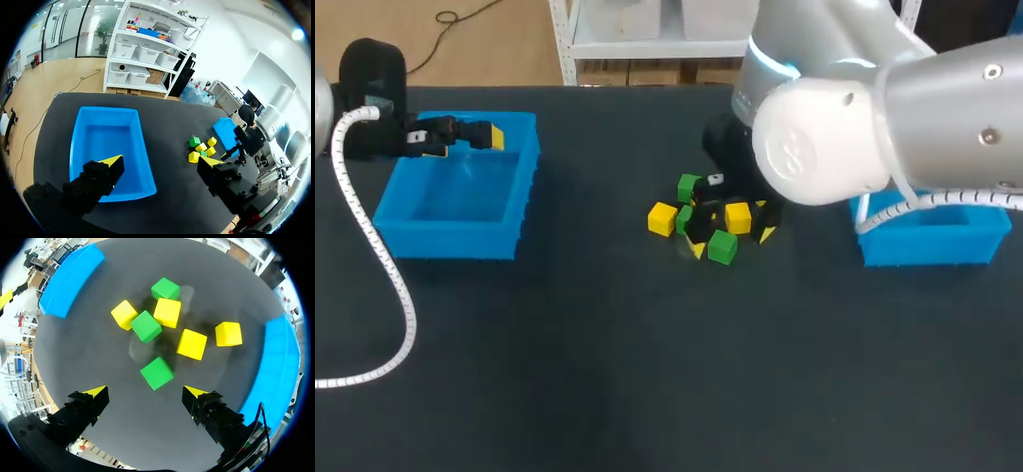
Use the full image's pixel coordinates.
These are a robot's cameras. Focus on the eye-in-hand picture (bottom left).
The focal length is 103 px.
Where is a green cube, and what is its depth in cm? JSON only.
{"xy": [145, 326], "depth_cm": 12.3}
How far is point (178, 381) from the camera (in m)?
0.139
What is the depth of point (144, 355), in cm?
15.1
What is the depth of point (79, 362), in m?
0.182
